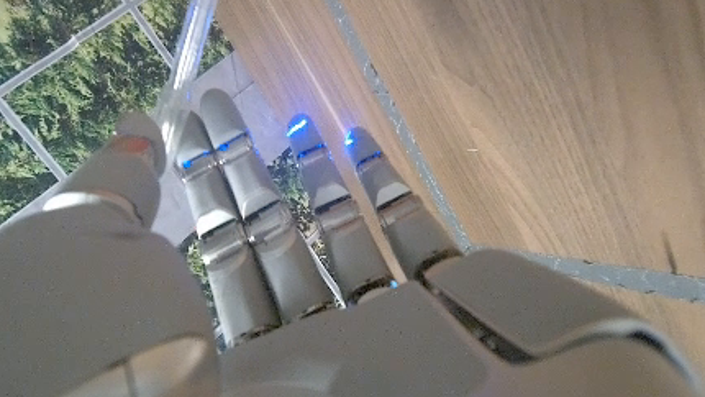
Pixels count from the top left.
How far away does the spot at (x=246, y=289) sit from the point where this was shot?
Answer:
approximately 0.111 m
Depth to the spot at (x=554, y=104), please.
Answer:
approximately 0.224 m
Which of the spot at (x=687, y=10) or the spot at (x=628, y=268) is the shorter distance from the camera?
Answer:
the spot at (x=687, y=10)
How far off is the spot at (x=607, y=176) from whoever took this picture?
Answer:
approximately 0.226 m
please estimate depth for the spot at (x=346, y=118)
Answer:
approximately 0.402 m
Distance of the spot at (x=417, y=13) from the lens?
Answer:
approximately 0.258 m
